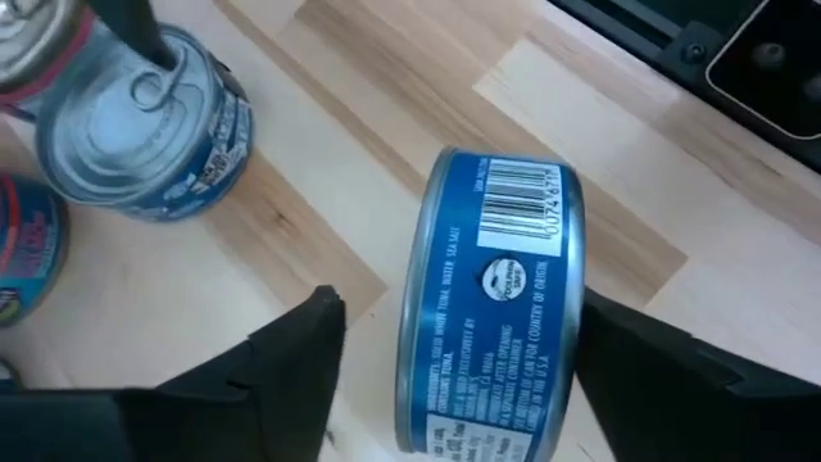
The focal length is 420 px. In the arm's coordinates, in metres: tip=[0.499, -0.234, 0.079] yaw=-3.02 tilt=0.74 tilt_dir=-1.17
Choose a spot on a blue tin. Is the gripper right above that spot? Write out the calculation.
Blue tin: at (494, 302)
Spot straight below the gripper: (452, 307)
Gap right in the image: about 0.013 m
Gap up in the image: about -0.005 m
Image right, in the arm's axes = (cos(yaw), sin(yaw)) = (cos(-3.02), sin(-3.02)) = (-0.993, -0.121)
Image up, in the arm's axes = (-sin(yaw), cos(yaw)) = (0.121, -0.993)
Move = gap right * image right + gap up * image up = 0.013 * (-0.993, -0.121) + (-0.005) * (0.121, -0.993) = (-0.014, 0.003) m
Goal = tip + move = (0.499, -0.234) + (-0.014, 0.003) = (0.485, -0.231) m
Distance to move = sqrt((-0.014)^2 + 0.003^2) = 0.014 m
Lined up (within 0.02 m)? 0.014 < 0.02, so yes
